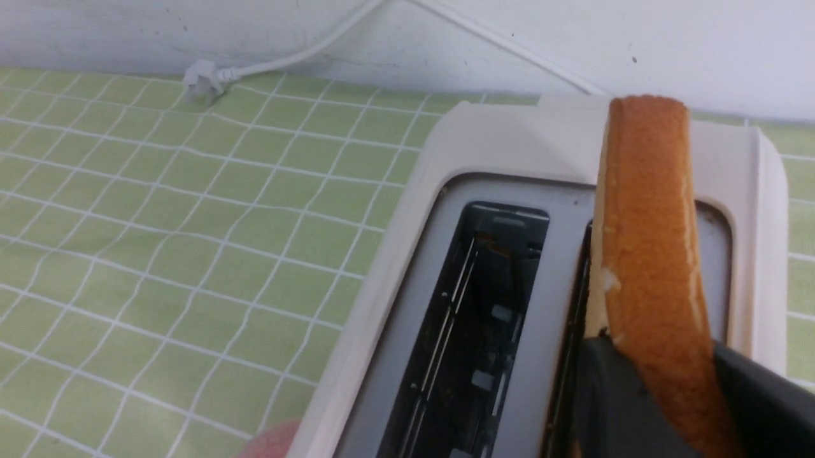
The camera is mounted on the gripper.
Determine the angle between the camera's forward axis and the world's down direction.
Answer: about 40 degrees
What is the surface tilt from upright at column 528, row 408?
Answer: about 85 degrees
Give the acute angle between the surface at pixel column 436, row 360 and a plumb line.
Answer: about 28 degrees
